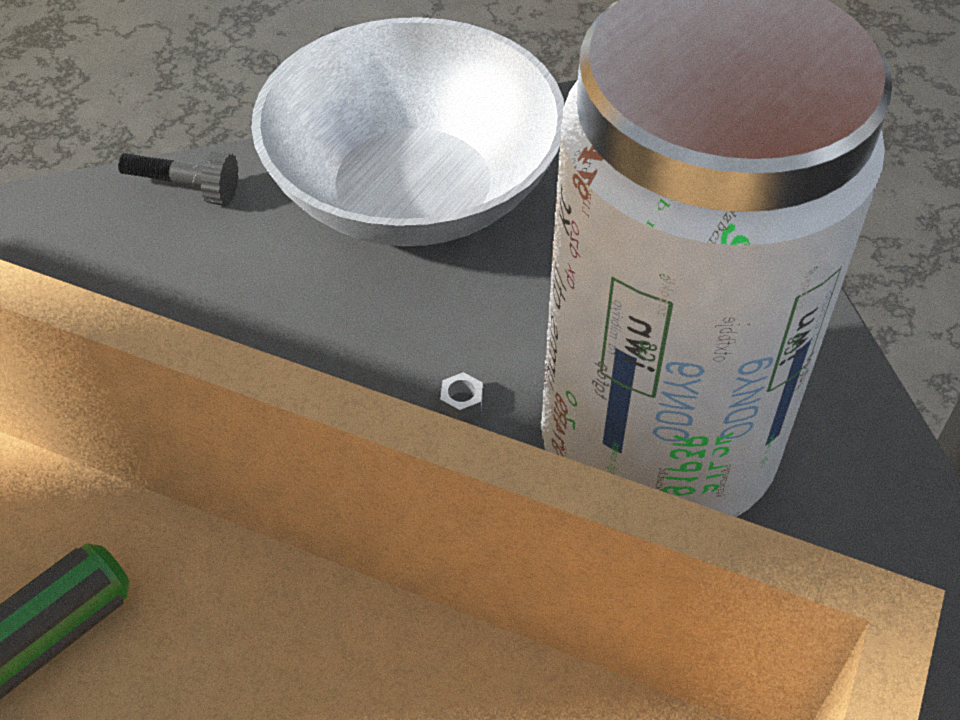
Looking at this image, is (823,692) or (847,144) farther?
(823,692)

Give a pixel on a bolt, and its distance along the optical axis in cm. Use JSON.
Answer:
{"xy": [207, 176], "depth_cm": 43.3}

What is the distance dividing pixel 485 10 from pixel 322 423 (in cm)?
153.1

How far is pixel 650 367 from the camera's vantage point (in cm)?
29.7

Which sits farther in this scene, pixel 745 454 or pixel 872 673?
pixel 745 454

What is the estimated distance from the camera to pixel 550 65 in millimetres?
1659

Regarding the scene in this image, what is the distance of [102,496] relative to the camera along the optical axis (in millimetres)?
365

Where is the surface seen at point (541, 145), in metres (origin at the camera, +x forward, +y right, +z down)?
(0.431, 0.022, -0.076)

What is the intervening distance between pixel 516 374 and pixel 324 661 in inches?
4.53

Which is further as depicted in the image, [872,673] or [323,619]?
[323,619]

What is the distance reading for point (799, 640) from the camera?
0.916 ft

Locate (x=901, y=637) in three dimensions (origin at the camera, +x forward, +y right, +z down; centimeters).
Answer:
(25.9, 9.0, 5.9)

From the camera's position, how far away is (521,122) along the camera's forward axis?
1.469 feet

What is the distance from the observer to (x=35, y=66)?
1.658m

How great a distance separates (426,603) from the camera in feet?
1.127

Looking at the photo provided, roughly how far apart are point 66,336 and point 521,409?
14.3cm

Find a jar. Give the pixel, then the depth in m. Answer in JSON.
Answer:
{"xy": [705, 234], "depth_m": 0.260}

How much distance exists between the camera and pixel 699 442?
318 mm
